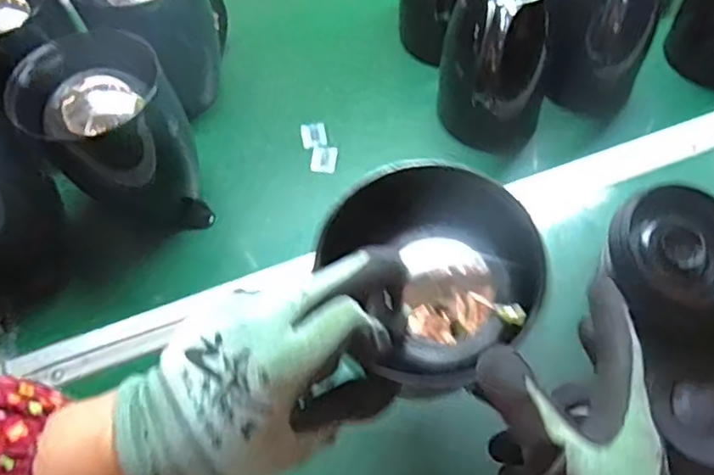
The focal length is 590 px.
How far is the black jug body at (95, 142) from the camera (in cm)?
60.6
